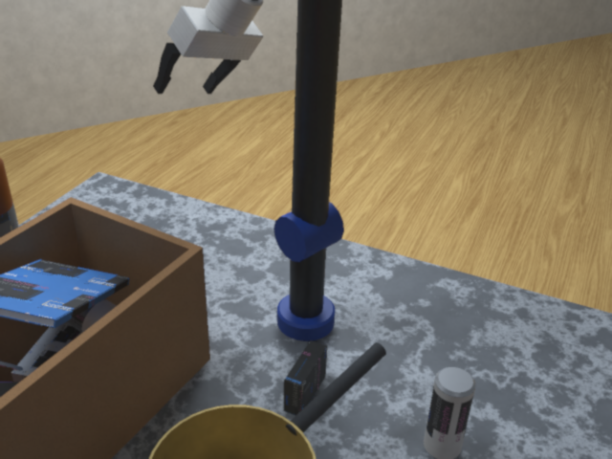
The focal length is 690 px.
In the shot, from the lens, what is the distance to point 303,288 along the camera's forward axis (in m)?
1.118

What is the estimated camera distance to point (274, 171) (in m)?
2.940

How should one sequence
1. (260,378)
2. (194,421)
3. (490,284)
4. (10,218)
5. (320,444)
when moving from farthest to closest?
(490,284)
(10,218)
(260,378)
(320,444)
(194,421)

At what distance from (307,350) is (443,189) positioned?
6.303 ft

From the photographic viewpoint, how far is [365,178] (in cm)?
291.3

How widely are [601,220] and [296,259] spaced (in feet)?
6.523

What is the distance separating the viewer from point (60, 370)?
2.642ft

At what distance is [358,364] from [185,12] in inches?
23.60

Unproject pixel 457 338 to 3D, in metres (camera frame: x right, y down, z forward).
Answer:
(0.257, 0.184, 1.176)

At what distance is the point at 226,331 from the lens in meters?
1.174

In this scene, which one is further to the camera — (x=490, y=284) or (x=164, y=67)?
(x=490, y=284)

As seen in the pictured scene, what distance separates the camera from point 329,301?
3.910 ft

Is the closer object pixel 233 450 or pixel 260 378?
pixel 233 450

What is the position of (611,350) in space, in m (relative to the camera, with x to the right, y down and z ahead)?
(0.510, 0.202, 1.160)

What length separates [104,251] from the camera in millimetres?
1102

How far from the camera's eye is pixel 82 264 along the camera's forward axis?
115.1 centimetres

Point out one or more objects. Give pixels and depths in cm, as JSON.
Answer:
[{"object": "can", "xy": [448, 412], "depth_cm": 90.9}, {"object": "book", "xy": [54, 292], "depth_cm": 91.6}, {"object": "box", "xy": [305, 378], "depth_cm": 99.9}]

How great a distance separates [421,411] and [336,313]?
25.1 cm
